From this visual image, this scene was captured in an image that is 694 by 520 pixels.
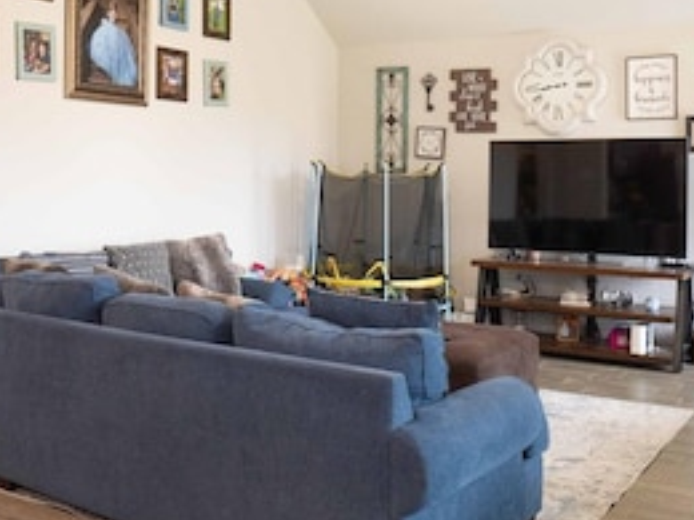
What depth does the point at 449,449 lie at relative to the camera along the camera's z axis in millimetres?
2350

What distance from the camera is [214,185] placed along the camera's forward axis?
6204 mm

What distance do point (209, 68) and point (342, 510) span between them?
4.34 meters

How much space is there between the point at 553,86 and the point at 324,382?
4521mm

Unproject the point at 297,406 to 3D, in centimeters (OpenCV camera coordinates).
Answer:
(-13, 44, 250)

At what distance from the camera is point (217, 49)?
20.1ft

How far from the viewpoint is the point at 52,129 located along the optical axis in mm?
5136

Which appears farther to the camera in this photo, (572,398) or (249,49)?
(249,49)

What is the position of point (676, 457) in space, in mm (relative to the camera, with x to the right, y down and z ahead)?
(1604, 956, 3728)

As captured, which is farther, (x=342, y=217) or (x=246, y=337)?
(x=342, y=217)

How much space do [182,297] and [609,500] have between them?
77.2 inches

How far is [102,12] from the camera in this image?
5317mm

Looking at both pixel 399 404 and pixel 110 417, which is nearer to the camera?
pixel 399 404

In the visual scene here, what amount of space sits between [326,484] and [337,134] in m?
5.36

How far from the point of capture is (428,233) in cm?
660

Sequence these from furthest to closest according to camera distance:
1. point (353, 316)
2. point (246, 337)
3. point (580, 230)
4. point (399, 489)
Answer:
point (580, 230) → point (353, 316) → point (246, 337) → point (399, 489)

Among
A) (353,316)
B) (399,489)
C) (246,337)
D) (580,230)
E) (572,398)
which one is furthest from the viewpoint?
(580,230)

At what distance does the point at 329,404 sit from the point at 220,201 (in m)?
4.03

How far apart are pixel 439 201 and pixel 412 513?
4.48m

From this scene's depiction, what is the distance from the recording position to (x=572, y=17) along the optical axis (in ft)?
19.5

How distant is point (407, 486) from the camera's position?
228cm

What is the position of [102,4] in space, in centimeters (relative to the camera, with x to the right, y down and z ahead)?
(-152, -166, 531)

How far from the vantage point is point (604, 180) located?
5.74 metres
